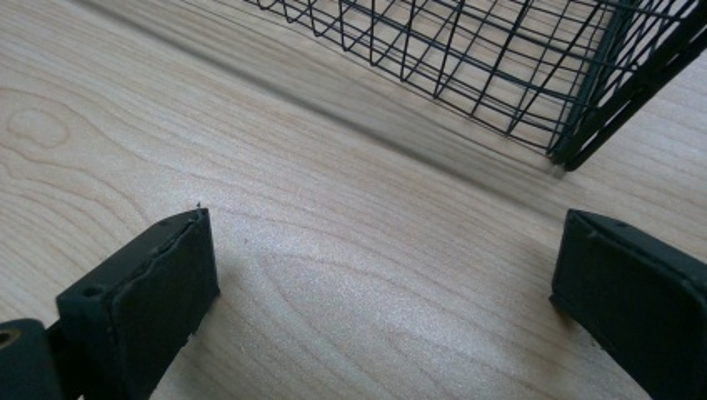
Pick the farther one: point [426, 265] or point [294, 19].
[a] point [294, 19]
[b] point [426, 265]

a

Pick the farther one: point [262, 370] or point [407, 199].
[a] point [407, 199]
[b] point [262, 370]

a

Pick the farther one: point [539, 372] or point [362, 174].
[a] point [539, 372]
[b] point [362, 174]

b

What's the length of the vector from point [262, 370] to point [407, 199]?
[a] 6 cm
[b] 3 cm

a

Point [539, 372] and point [426, 265]: distance?
[a] 2 cm
[b] 4 cm

b

